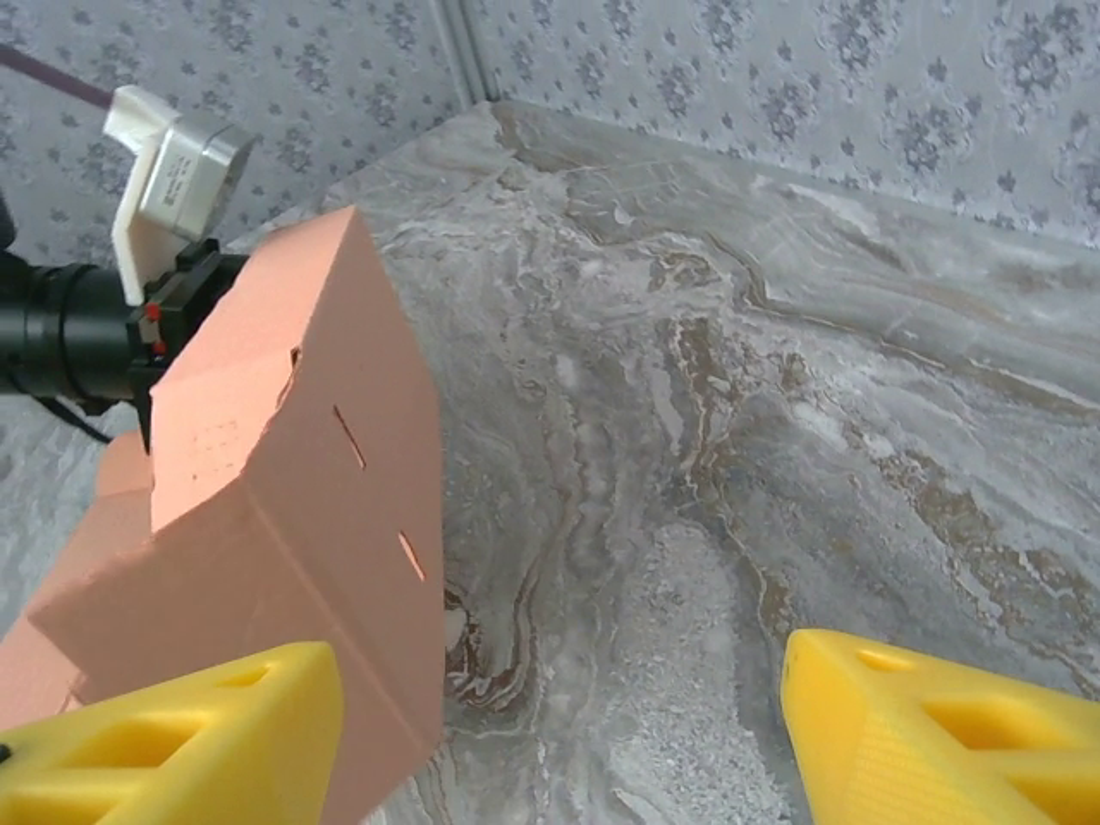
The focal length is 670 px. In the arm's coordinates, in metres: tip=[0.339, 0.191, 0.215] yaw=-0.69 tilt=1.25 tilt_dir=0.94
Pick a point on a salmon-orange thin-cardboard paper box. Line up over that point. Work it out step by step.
Salmon-orange thin-cardboard paper box: at (293, 525)
Where the gripper would land: below the image
Gap right in the image ≈ -0.060 m
Gap up in the image ≈ 0.044 m
Image right, in the arm's axes = (cos(yaw), sin(yaw)) = (cos(-0.69), sin(-0.69)) = (0.771, -0.637)
Image up, in the arm's axes = (-sin(yaw), cos(yaw)) = (0.637, 0.771)
Move = gap right × image right + gap up × image up = -0.060 × (0.771, -0.637) + 0.044 × (0.637, 0.771) = (-0.018, 0.072) m
New position = tip + move = (0.339, 0.191) + (-0.018, 0.072) = (0.321, 0.263) m
Distance to move = √((-0.018)² + 0.072²) = 0.074 m
Lined up before moving (within 0.02 m)? 0.074 ≥ 0.02, so no
